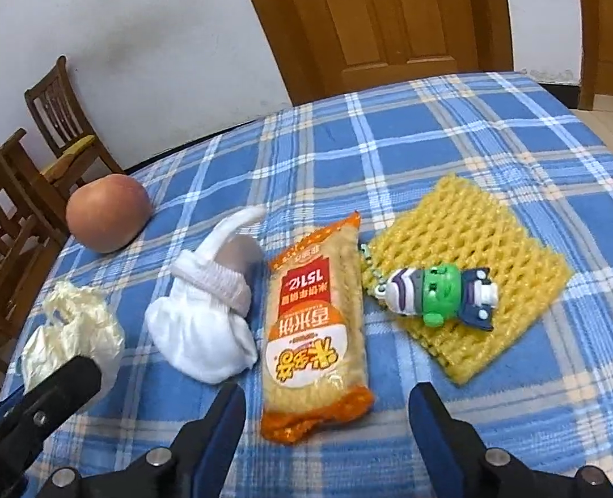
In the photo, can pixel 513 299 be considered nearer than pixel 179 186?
Yes

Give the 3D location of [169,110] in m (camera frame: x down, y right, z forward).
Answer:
(-0.684, -0.659, 1.501)

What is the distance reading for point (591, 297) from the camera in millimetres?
119

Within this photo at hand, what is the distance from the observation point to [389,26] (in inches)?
52.05

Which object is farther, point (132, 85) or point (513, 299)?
point (132, 85)

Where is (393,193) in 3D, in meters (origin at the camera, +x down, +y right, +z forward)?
(-0.035, 0.052, 0.207)

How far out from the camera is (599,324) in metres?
0.109

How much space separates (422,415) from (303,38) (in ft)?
5.431

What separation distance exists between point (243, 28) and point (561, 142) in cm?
138.6

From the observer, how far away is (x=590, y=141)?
0.186m

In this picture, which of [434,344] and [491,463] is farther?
[434,344]

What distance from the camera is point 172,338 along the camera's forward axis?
0.488 feet

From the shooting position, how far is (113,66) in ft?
4.268

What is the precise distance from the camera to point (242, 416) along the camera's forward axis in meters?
0.103

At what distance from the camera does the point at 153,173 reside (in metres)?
0.374

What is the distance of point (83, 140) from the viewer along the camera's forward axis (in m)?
1.442

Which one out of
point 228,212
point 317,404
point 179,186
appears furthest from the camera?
point 179,186

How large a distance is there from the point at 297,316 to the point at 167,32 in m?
1.572

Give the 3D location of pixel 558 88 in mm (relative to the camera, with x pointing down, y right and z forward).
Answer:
(-773, 1088, 1134)

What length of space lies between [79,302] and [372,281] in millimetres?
138

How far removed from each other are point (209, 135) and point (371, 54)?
33.74 inches

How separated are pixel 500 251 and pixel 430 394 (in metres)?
0.077

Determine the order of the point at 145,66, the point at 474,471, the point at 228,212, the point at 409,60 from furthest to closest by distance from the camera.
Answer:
the point at 409,60
the point at 145,66
the point at 228,212
the point at 474,471
